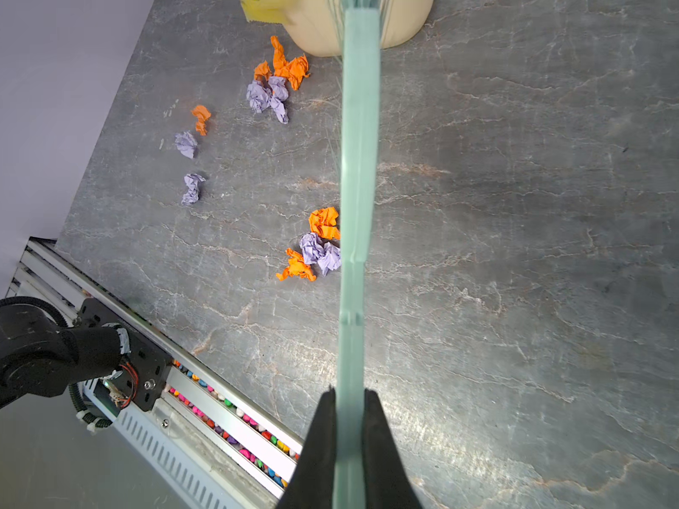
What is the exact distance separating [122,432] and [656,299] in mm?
601

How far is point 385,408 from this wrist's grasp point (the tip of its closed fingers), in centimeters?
21.3

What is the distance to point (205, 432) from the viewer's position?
357mm

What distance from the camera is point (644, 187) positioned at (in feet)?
0.754

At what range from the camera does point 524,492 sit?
0.235 m

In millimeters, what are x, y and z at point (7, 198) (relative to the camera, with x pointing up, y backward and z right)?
(92, -508, -575)

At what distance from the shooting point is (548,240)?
0.250 m

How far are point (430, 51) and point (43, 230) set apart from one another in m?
0.734

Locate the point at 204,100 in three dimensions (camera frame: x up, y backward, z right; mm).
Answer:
(220, -435, -205)

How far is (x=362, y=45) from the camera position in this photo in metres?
0.075

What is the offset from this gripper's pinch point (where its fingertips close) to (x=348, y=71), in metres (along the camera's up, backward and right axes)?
(0.093, 0.021, 0.001)

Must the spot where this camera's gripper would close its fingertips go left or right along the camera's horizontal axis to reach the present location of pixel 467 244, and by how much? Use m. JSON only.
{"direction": "right", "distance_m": 0.123}

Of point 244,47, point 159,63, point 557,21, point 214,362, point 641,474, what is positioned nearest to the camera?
point 641,474

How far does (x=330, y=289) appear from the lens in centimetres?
32.0

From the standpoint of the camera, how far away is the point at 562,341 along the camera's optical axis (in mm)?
238

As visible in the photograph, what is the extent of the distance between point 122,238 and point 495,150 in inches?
21.00

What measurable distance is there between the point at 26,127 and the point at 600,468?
0.854 meters

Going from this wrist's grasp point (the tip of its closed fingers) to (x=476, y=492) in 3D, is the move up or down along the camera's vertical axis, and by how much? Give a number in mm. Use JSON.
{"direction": "down", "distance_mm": 143}

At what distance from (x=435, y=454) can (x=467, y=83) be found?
1.129 feet

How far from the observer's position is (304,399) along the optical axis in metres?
0.315

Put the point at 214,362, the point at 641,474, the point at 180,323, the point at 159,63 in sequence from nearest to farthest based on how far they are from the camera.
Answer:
1. the point at 641,474
2. the point at 214,362
3. the point at 180,323
4. the point at 159,63

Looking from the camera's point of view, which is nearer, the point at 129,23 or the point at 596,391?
the point at 596,391

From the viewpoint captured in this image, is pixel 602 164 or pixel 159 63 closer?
pixel 602 164

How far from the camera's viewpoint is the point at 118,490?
38.8 centimetres

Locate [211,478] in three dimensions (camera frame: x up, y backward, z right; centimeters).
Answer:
(-24.1, -34.2, -14.7)

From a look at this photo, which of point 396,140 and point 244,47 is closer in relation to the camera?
point 396,140

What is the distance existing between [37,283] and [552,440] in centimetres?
77.1
